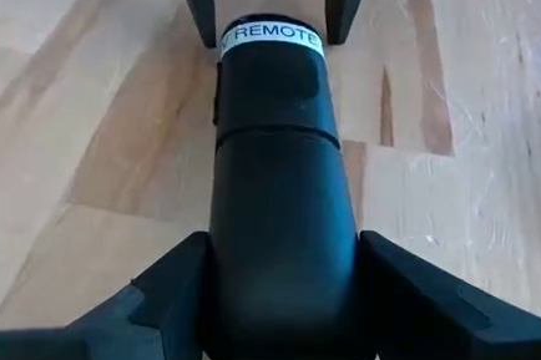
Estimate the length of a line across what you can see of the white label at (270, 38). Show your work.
Real size: about 3.8 cm
Endpoints: (221, 40), (319, 38)
Size in the image = sqrt((319 - 221)^2 + (40 - 38)^2) = 98 px
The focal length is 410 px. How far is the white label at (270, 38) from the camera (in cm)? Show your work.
Distance = focal length * real size / size in the image = 410 * 3.8 / 98 = 15.9 cm
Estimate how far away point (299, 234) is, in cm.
9.5
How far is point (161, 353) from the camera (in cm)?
6.3
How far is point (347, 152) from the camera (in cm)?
14.7
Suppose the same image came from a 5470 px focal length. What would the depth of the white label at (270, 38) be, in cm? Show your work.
Distance = focal length * real size / size in the image = 5470 * 3.8 / 98 = 212.1 cm
